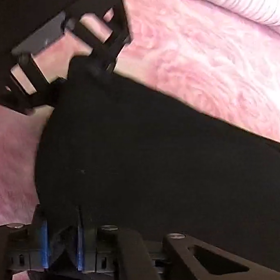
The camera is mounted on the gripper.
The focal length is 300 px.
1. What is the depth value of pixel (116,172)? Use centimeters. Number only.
23.0
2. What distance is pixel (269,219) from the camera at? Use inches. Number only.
10.1
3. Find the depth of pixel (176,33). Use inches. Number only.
16.9
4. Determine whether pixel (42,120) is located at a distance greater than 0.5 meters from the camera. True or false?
False
